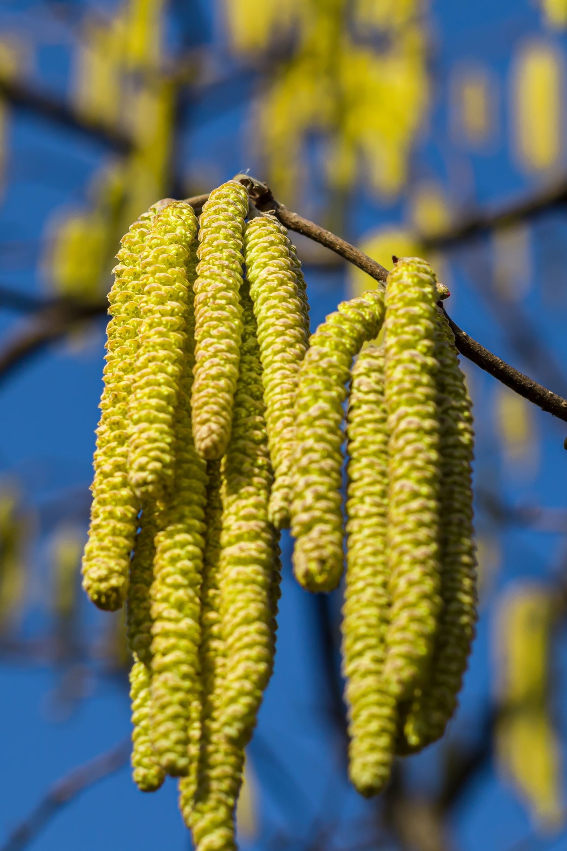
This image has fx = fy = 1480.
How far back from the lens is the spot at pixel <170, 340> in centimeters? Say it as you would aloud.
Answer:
Fifteen centimetres.
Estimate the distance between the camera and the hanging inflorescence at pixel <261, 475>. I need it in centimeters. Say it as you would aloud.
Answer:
Fifteen centimetres.
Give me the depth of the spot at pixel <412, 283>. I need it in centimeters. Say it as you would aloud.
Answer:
Fifteen centimetres.
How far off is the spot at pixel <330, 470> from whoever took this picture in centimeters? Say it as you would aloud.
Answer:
Fourteen centimetres.
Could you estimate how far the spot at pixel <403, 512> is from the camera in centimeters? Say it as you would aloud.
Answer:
Fourteen centimetres.
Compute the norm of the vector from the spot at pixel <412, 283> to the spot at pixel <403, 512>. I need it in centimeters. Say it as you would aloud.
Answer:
Three centimetres.
